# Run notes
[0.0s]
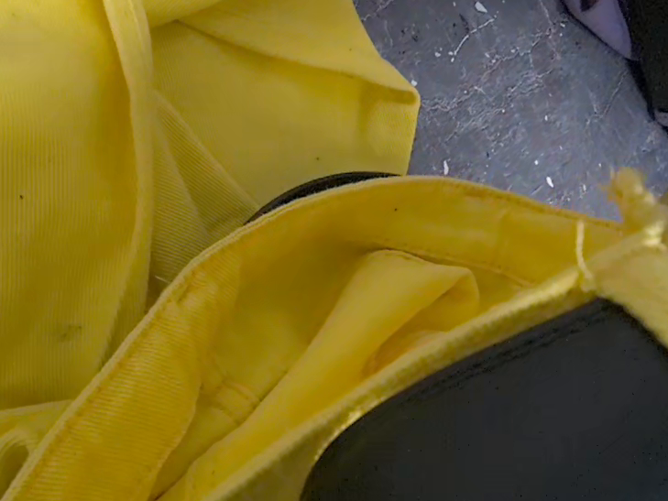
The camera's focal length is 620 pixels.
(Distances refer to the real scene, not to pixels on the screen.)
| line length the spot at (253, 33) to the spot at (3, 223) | 12.7 cm |
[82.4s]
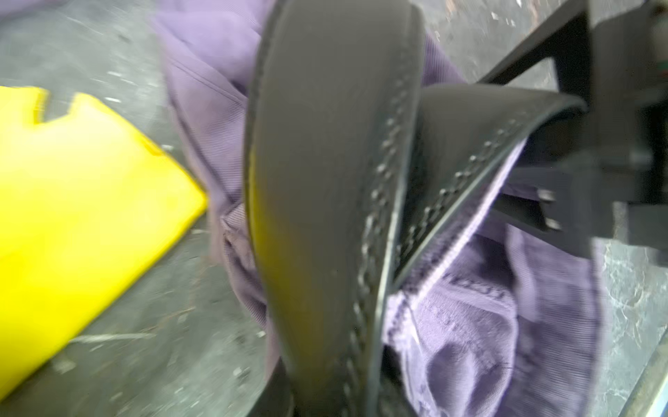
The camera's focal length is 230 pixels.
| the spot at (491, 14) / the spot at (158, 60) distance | 38.8 cm |
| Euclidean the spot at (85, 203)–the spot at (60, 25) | 18.5 cm |
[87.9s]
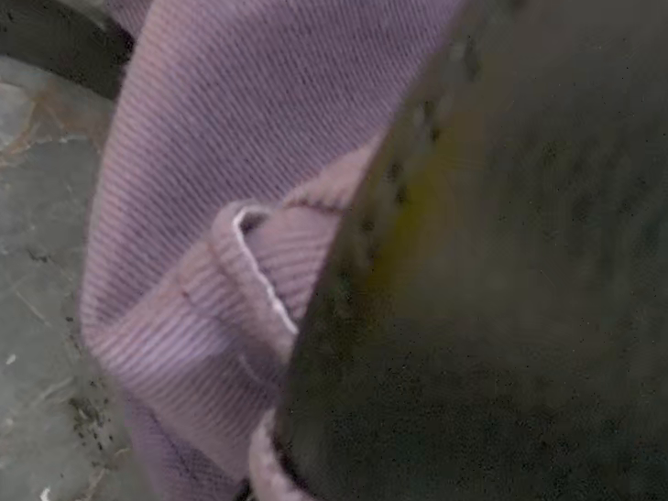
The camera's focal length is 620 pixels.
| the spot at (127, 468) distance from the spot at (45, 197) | 6.1 cm |
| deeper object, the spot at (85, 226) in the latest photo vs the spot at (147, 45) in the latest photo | The spot at (85, 226) in the latest photo |
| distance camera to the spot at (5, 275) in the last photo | 13.4 cm |
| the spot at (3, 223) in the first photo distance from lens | 17.4 cm |
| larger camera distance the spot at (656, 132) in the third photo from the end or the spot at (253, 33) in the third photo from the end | The spot at (656, 132) in the third photo from the end |
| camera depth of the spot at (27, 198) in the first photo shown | 17.8 cm |
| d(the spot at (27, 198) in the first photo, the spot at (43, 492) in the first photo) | 8.0 cm |
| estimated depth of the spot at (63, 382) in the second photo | 16.4 cm |
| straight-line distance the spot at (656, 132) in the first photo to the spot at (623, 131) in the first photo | 4.0 cm |
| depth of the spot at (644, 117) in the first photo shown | 44.9 cm |
